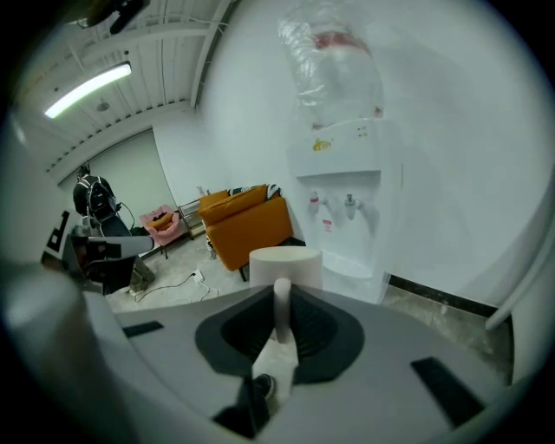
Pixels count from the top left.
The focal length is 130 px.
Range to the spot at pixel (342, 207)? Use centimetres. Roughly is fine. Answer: About 35 centimetres.
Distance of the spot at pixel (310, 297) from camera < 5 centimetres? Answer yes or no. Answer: No.
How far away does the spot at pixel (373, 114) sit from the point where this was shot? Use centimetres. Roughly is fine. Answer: About 24 centimetres.
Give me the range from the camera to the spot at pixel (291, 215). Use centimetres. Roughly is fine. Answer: About 117 centimetres.
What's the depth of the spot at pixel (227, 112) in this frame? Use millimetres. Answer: About 1243 millimetres.
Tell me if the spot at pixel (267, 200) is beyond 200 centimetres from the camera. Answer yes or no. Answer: No.
